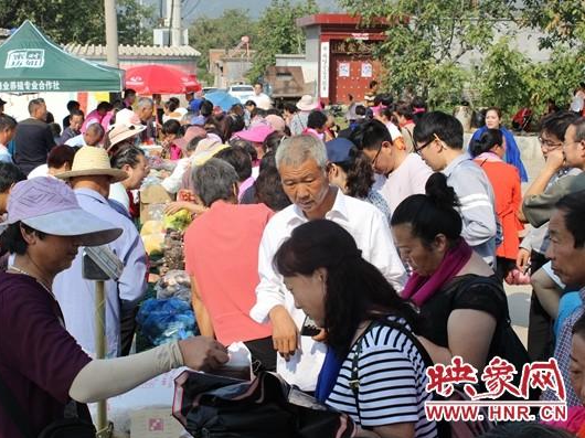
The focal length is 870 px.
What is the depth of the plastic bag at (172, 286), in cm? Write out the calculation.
Edge pixels: (155, 286), (190, 286)
Real span: about 25.8 cm
Span in pixels = 190 - 155 = 35 px
Distance = focal length * real span / span in pixels = 870 * 25.8 / 35 = 641.3 cm
